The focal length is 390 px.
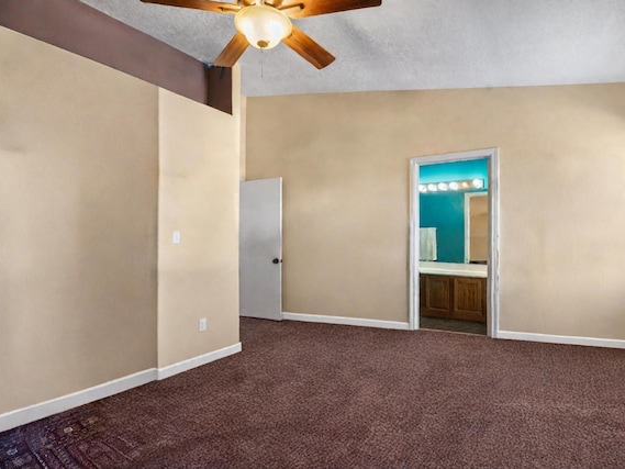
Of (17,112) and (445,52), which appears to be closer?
(17,112)

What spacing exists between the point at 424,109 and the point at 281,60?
1792 mm

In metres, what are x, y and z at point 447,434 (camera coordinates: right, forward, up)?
(0.77, 2.25, -1.14)

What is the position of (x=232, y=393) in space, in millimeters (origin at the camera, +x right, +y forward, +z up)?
(-576, 2830, -1144)

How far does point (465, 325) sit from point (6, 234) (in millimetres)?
4877

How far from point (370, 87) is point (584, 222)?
2745 millimetres

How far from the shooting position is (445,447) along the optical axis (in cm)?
211

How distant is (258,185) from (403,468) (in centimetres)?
426

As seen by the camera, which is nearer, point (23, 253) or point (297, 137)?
point (23, 253)

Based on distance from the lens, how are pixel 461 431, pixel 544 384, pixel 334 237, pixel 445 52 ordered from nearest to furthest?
pixel 461 431, pixel 544 384, pixel 445 52, pixel 334 237

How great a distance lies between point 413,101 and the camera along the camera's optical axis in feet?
15.7

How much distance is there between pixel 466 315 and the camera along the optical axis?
5353 millimetres

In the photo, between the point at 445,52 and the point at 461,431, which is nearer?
the point at 461,431

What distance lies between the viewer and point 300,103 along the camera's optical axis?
5.38 meters

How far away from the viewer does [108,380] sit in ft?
9.20

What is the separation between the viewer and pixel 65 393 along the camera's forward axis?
2.57m

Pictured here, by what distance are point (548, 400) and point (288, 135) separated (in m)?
4.19

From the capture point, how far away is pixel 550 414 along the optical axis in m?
2.51

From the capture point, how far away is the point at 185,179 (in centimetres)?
334

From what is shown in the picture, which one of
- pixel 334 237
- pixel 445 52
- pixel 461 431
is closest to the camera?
pixel 461 431

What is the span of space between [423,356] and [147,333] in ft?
8.05

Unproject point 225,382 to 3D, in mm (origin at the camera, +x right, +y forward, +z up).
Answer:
(-672, 3046, -1146)

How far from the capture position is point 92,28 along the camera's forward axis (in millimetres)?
3053
